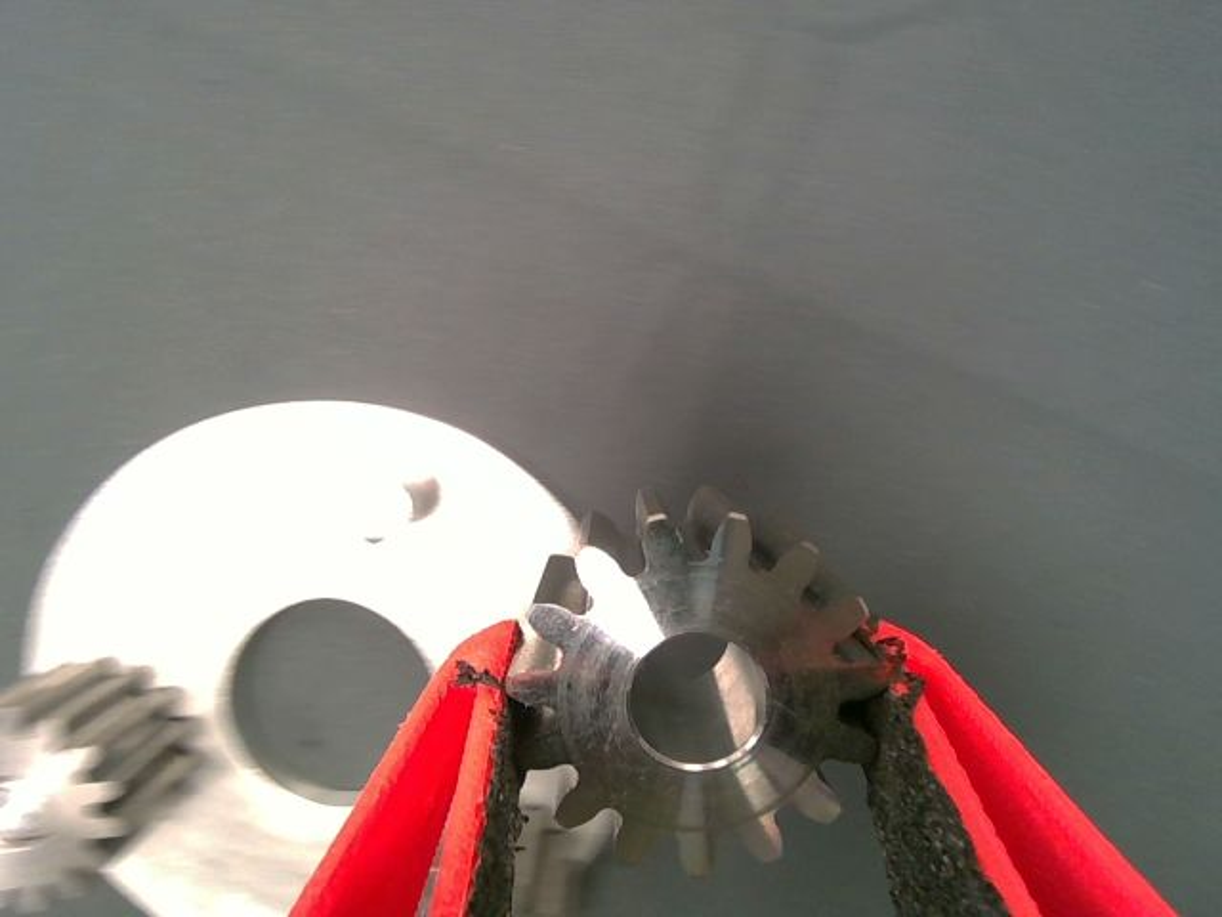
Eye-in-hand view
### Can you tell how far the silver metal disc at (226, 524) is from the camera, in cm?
15.9

